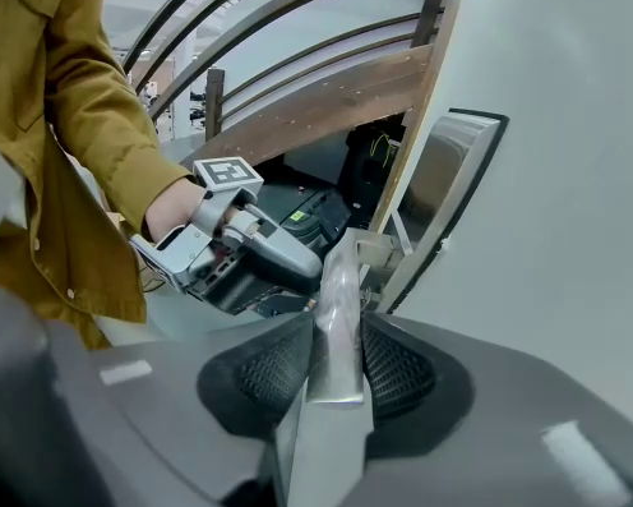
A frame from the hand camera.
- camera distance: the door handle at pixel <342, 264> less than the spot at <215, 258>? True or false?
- true
